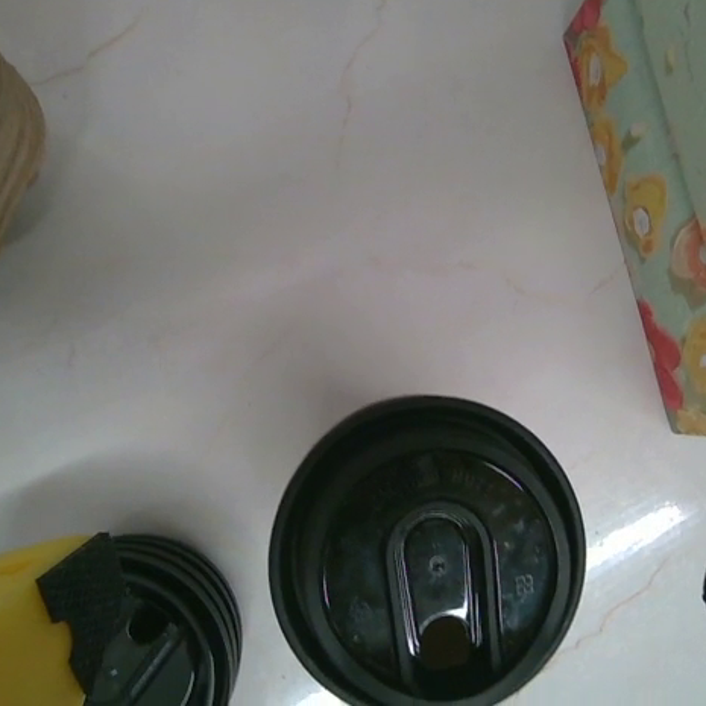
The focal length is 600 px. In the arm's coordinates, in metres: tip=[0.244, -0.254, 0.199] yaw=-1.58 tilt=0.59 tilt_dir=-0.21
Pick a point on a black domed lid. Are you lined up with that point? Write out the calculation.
Black domed lid: at (427, 570)
Where the gripper would land: (378, 506)
Offset right in the image ≈ 0.012 m
Offset up in the image ≈ -0.017 m
Image right, in the arm's axes = (cos(yaw), sin(yaw)) = (cos(-1.58), sin(-1.58)) = (-0.009, -1.000)
Image up, in the arm's axes = (-sin(yaw), cos(yaw)) = (1.000, -0.009)
Move = offset right × image right + offset up × image up = 0.012 × (-0.009, -1.000) + (-0.017) × (1.000, -0.009) = (-0.017, -0.012) m
Target = tip + move = (0.244, -0.254) + (-0.017, -0.012) = (0.227, -0.266) m
Length of the move = √((-0.017)² + (-0.012)²) = 0.021 m
Lined up (within 0.02 m)? 0.021 ≥ 0.02, so no
